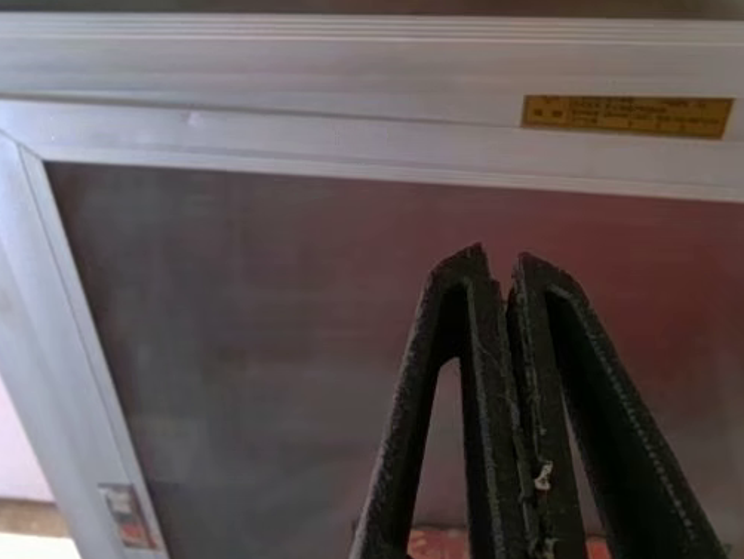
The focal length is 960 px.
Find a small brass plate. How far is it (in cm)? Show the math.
Pixel: (627, 116)
Edges: (522, 115), (728, 119)
Span in pixels = √((728 - 522)² + (119 - 115)²) = 206 px
Actual span ≈ 8.8 cm
Distance = focal length · actual span / span in pixels = 960 · 8.8 / 206 = 41.0 cm
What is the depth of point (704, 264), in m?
0.480
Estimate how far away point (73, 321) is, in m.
0.544
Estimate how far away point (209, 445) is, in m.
0.632
